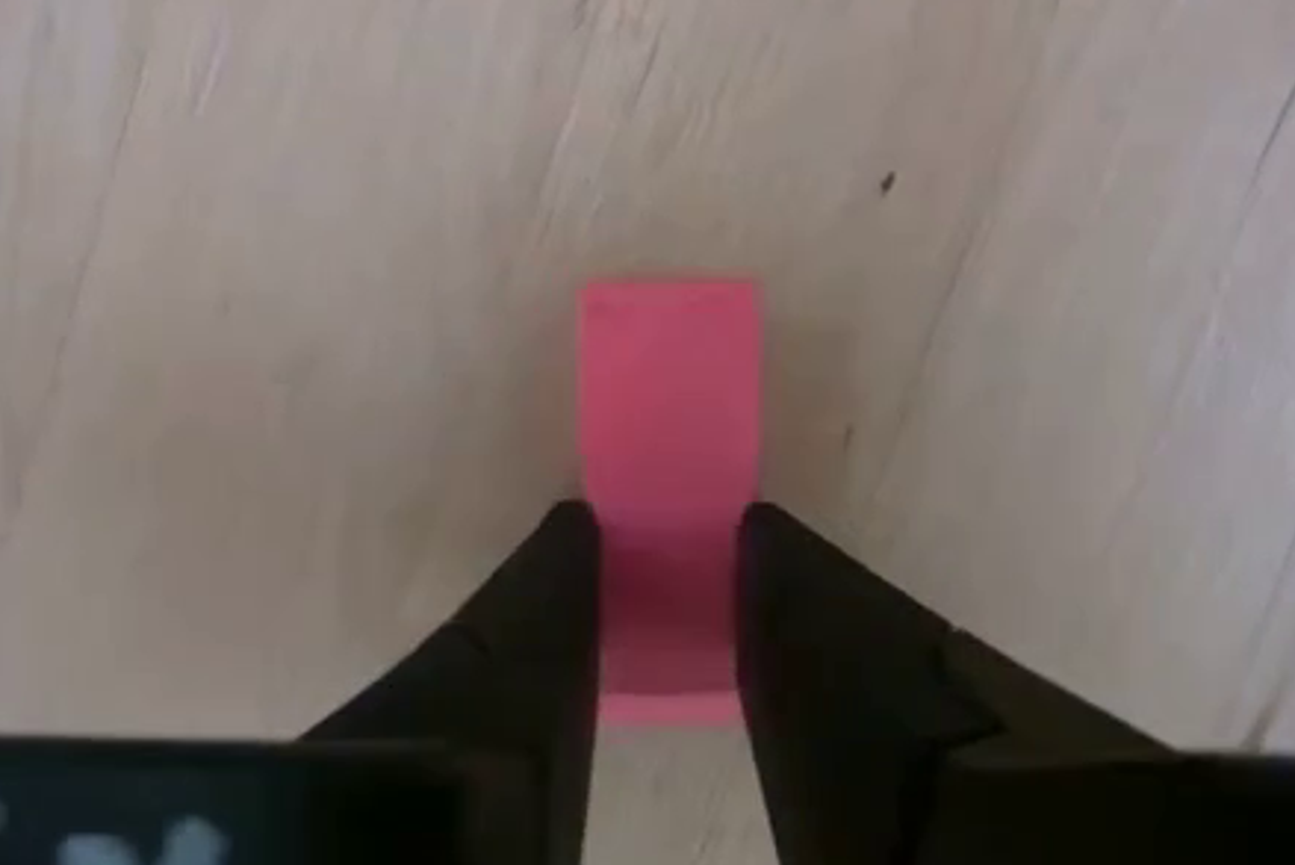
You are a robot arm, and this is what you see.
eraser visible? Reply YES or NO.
YES
